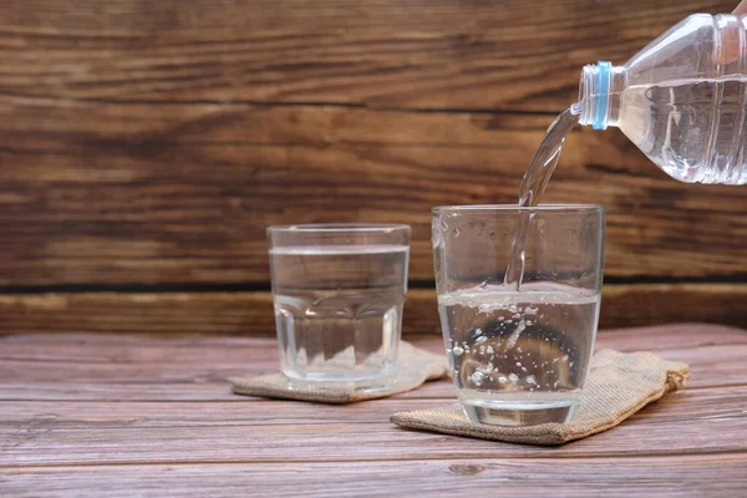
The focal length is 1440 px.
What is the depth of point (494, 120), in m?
0.959
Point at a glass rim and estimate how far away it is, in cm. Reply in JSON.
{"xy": [521, 208], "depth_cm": 63.7}
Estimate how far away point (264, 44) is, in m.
0.953
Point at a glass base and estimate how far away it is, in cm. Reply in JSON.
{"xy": [342, 382], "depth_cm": 74.9}
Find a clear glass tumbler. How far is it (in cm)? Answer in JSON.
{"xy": [523, 318], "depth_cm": 63.5}
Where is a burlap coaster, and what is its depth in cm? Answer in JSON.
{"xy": [594, 407], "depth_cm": 67.7}
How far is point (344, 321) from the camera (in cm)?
74.7
